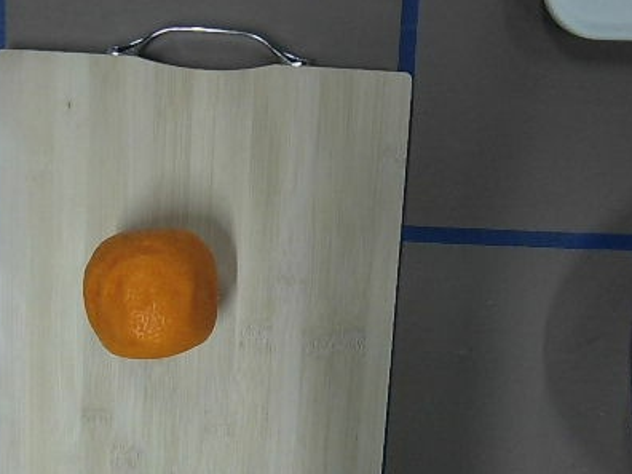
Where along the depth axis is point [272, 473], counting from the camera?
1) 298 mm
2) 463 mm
2) 463 mm
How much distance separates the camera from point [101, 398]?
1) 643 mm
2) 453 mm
2) 453 mm
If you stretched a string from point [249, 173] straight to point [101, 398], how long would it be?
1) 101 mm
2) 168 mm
2) 168 mm
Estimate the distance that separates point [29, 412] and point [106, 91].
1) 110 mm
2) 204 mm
2) 204 mm
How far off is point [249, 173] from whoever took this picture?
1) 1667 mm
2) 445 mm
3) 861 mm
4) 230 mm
2) 445 mm
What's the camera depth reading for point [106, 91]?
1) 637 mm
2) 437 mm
2) 437 mm
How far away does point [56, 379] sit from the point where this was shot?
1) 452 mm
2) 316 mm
1) 452 mm
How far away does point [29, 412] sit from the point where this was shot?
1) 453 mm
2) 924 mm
1) 453 mm
